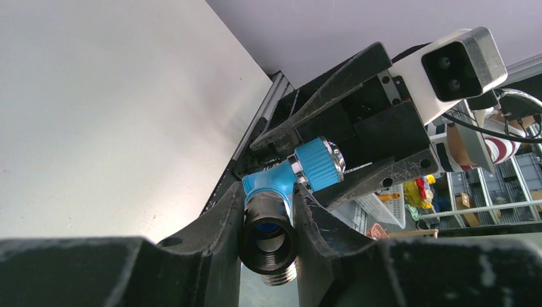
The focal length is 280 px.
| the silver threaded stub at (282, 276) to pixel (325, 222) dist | 1.9 inches |
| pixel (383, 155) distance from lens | 9.4 inches |
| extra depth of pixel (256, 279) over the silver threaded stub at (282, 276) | 17.4 inches |
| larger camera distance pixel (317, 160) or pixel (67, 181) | pixel (67, 181) |
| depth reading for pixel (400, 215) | 39.7 inches |
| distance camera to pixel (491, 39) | 7.2 inches |
